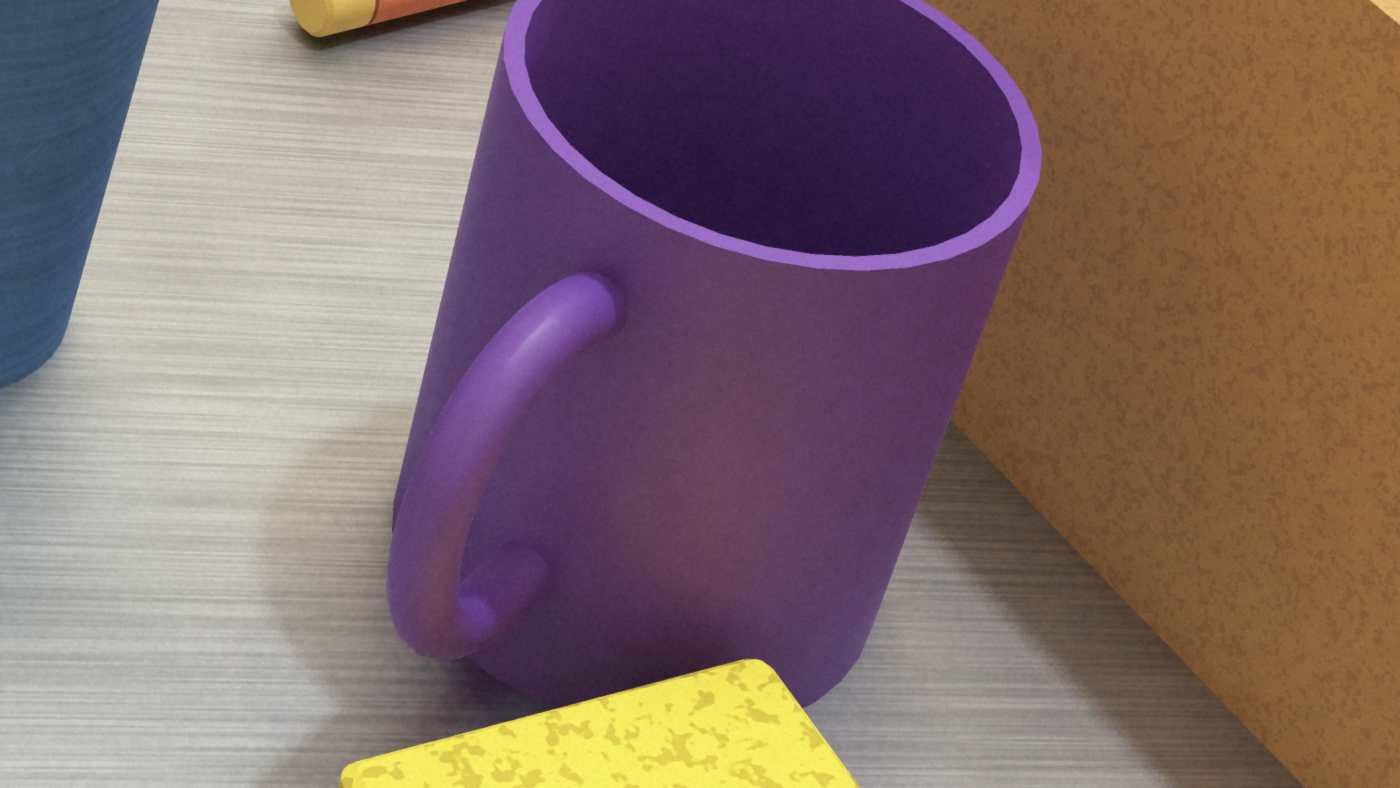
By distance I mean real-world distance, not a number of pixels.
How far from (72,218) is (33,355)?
2.9 centimetres

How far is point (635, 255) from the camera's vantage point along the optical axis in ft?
1.473

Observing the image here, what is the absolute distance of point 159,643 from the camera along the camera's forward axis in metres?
0.493

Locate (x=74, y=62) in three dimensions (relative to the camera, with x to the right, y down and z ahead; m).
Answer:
(-0.091, -0.048, 0.480)

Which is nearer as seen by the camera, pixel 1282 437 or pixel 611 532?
pixel 611 532

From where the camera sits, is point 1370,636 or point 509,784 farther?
point 1370,636

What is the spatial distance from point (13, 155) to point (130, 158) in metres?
0.091

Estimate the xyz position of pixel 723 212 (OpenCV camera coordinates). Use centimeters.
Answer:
(0.4, -2.9, 53.4)

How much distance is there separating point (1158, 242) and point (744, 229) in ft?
0.217

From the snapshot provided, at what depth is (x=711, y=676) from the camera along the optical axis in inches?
18.87

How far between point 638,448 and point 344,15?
17.4 centimetres

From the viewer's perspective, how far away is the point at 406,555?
0.446 metres

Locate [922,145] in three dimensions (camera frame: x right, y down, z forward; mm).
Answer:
(34, -38, 508)

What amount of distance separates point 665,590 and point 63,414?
0.108 meters

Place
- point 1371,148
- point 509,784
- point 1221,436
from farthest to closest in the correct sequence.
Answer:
point 1221,436, point 1371,148, point 509,784

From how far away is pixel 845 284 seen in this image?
1.470 ft

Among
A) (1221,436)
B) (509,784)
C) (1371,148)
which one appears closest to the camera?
(509,784)

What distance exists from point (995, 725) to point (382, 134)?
164mm

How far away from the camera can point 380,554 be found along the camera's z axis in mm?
518

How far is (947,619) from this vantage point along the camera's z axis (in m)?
0.537

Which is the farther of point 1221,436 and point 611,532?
point 1221,436

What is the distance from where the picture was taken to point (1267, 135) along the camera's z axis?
1.640 ft

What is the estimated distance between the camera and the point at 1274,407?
1.681 ft
